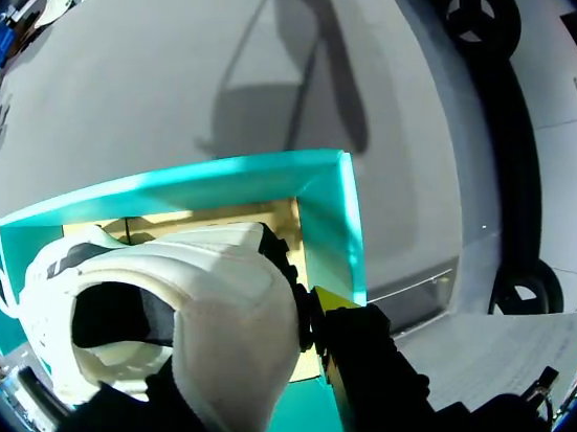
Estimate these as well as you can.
Need depth of the point at (x=369, y=27) from the camera. (Unit: cm)

25.9 centimetres from the camera.

How distant is the point at (x=340, y=101) from the shoebox located at (x=336, y=218) in cm?

I'd say 20.0 centimetres.

Give the depth of the point at (x=407, y=291) relative to the camera. (Unit: cm)

It's roughly 28.6 centimetres from the lens.

What's the extra depth of the point at (x=293, y=191) beyond the shoebox located at (x=336, y=218) in cm?

It's 8.1 centimetres deeper.

From where this photo was taken, how far away is the point at (x=315, y=31) in cm?

The depth is 24.8 centimetres.

Quick check: how far is the point at (x=216, y=92) from the point at (x=315, y=31) in cm?

It's about 18.1 centimetres.

What depth would a depth sensor at the camera report for the point at (x=340, y=101) in cm?

25.8 centimetres, roughly.

Distance of the point at (x=307, y=70) relative to the point at (x=369, y=27) in cm?

17.3 centimetres or so.

